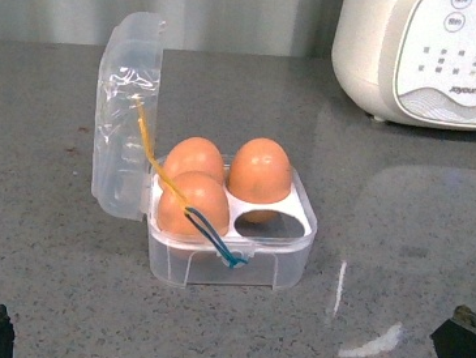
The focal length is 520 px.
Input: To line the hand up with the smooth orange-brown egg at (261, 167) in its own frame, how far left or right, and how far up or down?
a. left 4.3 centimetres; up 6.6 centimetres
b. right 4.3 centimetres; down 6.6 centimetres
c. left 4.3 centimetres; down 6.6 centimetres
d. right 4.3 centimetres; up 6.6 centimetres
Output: b
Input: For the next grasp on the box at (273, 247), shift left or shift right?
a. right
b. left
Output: a
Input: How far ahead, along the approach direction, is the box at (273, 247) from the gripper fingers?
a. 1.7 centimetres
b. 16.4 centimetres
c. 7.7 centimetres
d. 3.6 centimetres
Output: b
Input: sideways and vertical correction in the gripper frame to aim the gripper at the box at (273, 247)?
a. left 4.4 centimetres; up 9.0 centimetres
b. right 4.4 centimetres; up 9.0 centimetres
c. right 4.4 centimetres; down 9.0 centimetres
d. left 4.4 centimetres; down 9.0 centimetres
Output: c
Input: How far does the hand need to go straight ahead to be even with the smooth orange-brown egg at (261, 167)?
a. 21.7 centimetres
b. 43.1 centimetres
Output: a
